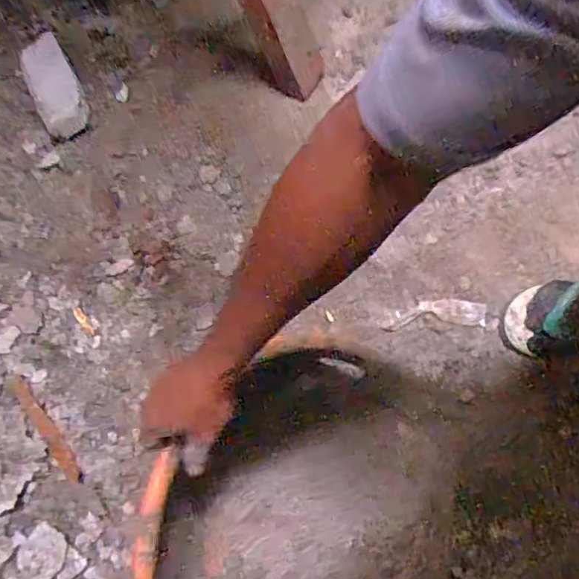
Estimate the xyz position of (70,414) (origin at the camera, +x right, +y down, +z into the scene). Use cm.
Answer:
(-30.8, 17.5, 79.0)

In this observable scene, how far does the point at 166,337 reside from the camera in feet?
2.778

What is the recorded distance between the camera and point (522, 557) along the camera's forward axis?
28.28 inches

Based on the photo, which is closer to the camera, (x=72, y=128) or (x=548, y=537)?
(x=548, y=537)

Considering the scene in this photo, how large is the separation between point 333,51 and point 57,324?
672mm

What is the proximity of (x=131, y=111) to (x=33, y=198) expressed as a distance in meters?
0.222

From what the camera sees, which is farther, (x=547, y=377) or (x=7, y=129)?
(x=7, y=129)

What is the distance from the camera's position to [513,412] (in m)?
0.799

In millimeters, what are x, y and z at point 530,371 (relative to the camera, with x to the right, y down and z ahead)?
(348, 118, 810)

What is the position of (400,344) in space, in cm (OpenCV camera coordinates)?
(16.3, 8.1, 83.0)

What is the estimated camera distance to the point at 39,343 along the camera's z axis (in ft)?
2.765

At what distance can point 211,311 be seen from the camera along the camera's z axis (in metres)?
0.864

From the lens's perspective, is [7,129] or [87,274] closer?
[87,274]

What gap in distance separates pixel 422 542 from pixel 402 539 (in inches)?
1.04

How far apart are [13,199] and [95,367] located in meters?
0.340

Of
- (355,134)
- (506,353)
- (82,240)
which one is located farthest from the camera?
(355,134)

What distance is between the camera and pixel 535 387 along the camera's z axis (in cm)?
80.5

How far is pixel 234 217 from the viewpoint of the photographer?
931 mm

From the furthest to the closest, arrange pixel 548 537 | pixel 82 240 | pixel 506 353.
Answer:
pixel 82 240, pixel 506 353, pixel 548 537

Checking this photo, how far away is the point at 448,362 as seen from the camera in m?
0.820

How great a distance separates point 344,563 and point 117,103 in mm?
809

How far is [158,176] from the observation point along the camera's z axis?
94.3cm

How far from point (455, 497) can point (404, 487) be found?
69 mm
